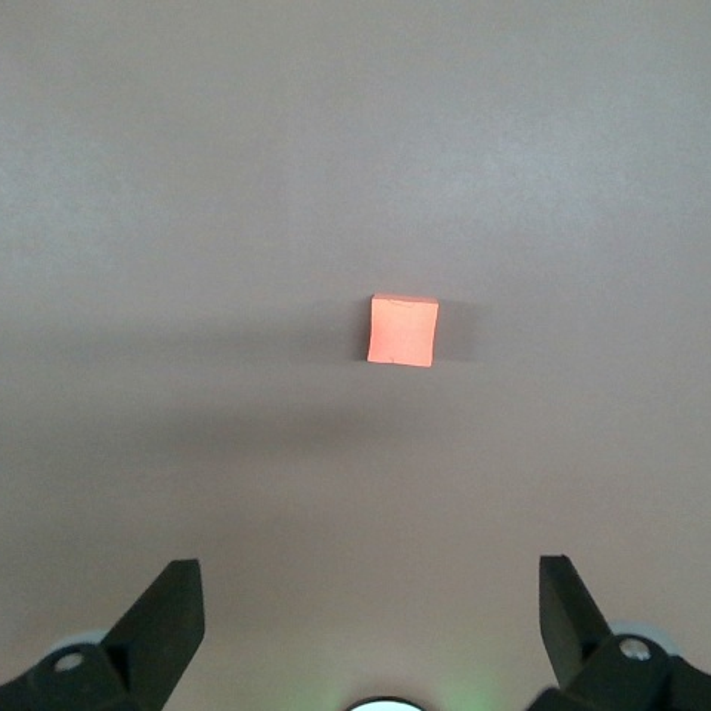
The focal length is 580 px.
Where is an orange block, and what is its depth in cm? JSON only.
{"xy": [403, 319], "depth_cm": 53.5}
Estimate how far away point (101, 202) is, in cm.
57.1
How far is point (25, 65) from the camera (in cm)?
54.4
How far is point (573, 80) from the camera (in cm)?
53.7
